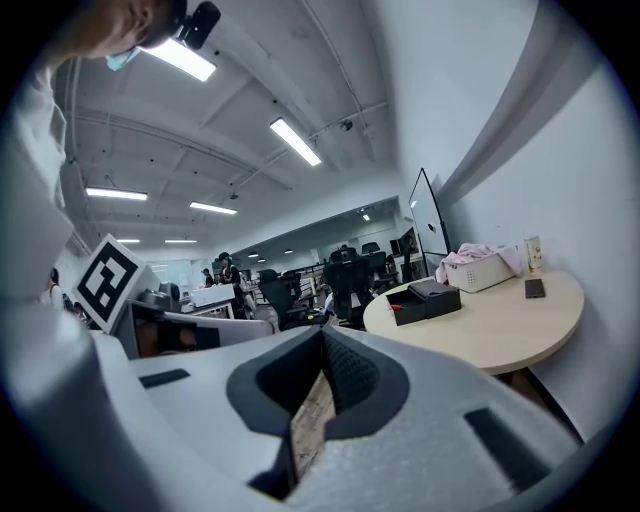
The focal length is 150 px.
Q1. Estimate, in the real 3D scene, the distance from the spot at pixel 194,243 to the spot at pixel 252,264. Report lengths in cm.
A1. Roughly 263.4 cm.

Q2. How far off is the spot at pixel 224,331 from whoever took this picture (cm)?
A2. Roughly 11.4 cm.

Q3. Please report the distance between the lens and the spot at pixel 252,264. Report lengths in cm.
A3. Roughly 573.6 cm.

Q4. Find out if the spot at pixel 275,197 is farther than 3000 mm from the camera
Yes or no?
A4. Yes.

